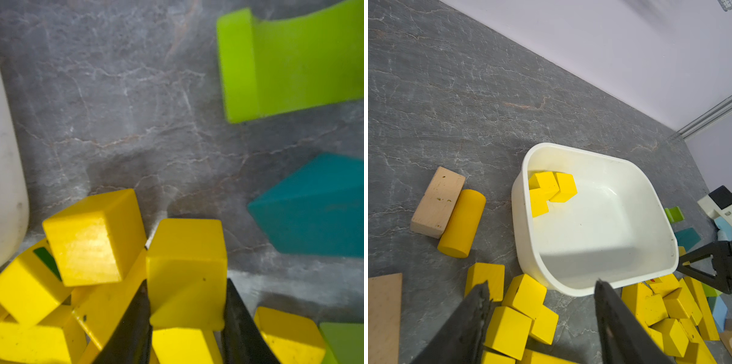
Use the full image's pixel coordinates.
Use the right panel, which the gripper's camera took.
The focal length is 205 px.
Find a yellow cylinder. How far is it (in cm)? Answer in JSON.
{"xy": [461, 223], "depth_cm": 20.1}
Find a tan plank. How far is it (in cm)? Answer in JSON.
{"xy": [379, 317], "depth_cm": 15.4}
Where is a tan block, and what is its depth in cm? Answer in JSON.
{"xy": [436, 202], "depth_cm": 19.6}
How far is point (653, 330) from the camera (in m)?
0.26
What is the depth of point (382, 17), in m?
0.30
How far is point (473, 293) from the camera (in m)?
0.08
